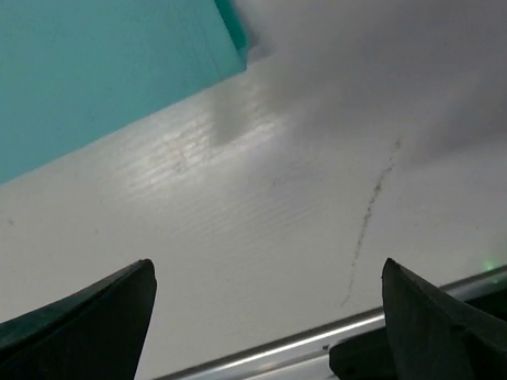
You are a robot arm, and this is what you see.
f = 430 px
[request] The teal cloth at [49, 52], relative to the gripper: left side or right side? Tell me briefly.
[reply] Left.
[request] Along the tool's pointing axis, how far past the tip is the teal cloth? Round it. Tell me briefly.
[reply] Something like 7 centimetres.
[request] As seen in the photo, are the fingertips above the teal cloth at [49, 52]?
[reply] No.
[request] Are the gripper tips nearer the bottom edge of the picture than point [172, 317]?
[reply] No.
